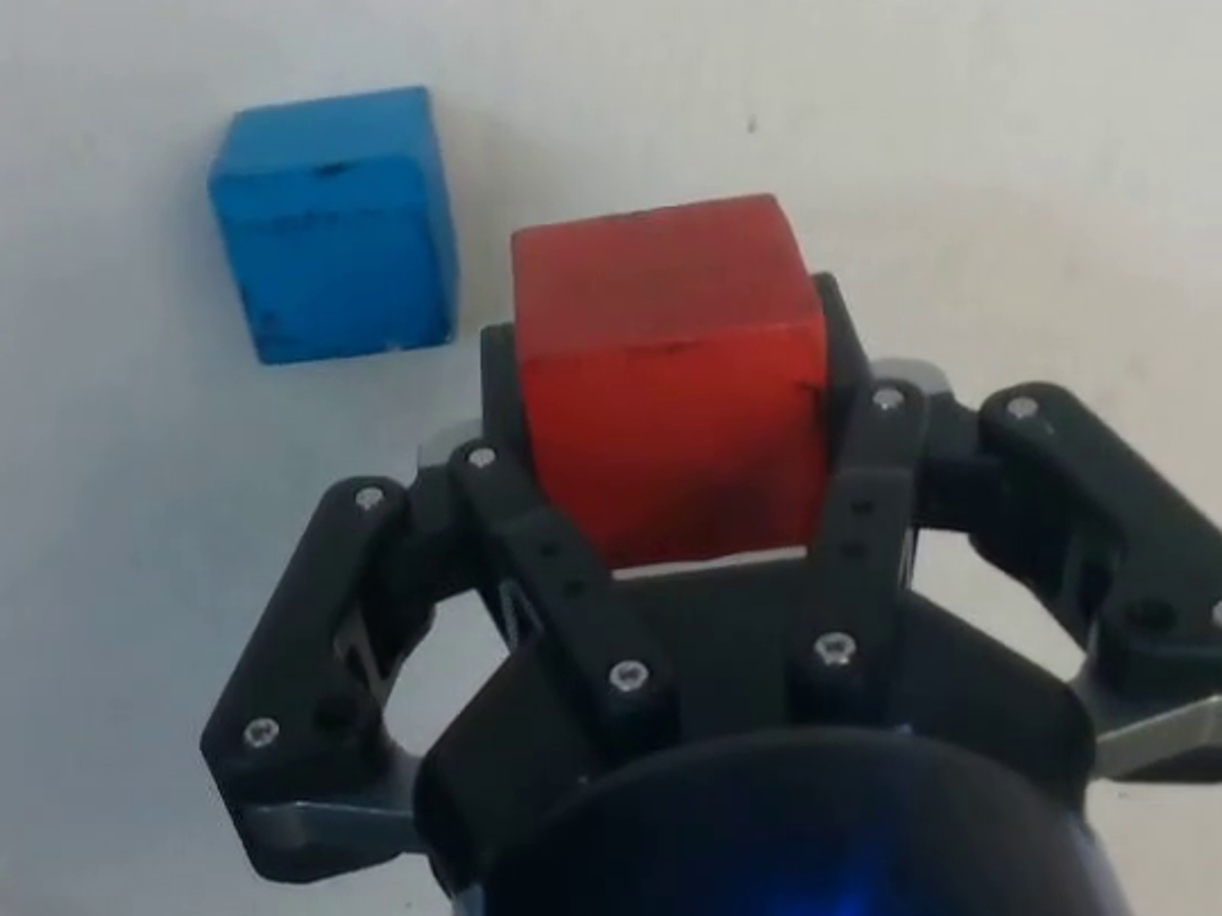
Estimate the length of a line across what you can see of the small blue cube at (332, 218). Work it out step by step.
Physical span ≈ 6.6 cm
Opposite edges: (316, 100), (351, 354)
Span in pixels = √((351 − 316)² + (354 − 100)²) = 256 px
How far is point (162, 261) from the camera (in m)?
0.383
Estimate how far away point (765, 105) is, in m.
0.356
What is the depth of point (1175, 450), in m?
0.410
